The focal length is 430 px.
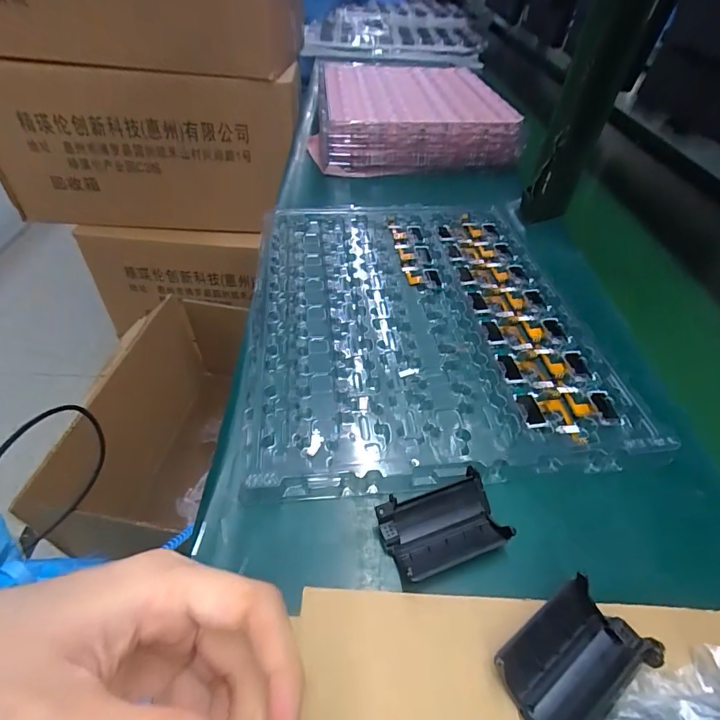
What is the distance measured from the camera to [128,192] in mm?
797

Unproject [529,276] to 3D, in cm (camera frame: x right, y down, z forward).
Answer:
(18.0, -8.9, 45.4)

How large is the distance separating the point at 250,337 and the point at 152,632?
249 mm

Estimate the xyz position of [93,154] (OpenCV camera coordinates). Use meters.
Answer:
(-0.462, -0.357, 0.739)

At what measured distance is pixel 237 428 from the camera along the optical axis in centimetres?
31.0

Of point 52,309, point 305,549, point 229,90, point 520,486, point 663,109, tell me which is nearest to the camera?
point 305,549

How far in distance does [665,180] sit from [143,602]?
1077mm

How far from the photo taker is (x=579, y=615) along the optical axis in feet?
0.74

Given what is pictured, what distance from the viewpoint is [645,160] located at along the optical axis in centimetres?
90.1

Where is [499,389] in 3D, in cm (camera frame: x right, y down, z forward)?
(11.1, 2.3, 33.9)

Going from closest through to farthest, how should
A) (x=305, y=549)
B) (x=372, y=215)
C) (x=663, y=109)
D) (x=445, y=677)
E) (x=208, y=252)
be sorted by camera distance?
(x=445, y=677)
(x=305, y=549)
(x=372, y=215)
(x=208, y=252)
(x=663, y=109)

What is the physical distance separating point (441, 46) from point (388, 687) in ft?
5.15

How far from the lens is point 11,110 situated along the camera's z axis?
69.4 cm

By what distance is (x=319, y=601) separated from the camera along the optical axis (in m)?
0.23

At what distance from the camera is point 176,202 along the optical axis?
0.82 metres

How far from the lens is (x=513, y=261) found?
1.579ft

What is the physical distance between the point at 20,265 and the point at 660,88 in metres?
1.80

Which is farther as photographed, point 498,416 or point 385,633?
point 498,416

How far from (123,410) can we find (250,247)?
447 mm

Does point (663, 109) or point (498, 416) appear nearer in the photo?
point (498, 416)

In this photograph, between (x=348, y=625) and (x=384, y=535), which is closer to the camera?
(x=348, y=625)

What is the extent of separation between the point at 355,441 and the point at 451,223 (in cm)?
34.5

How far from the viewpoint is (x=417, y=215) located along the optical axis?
535 millimetres
